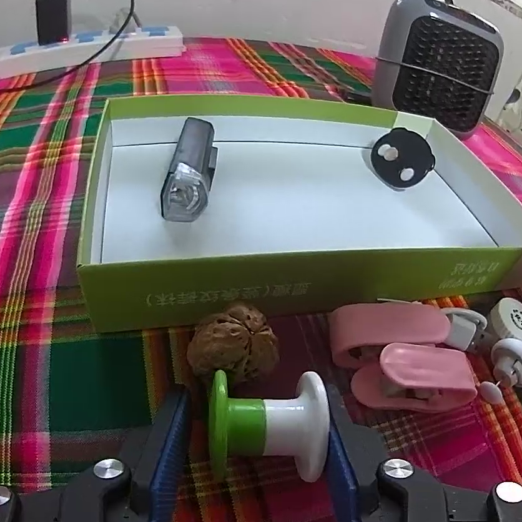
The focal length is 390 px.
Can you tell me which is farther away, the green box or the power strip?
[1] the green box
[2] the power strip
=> [2]
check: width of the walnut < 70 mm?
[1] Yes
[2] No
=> [1]
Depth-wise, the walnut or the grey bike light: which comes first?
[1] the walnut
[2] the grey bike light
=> [1]
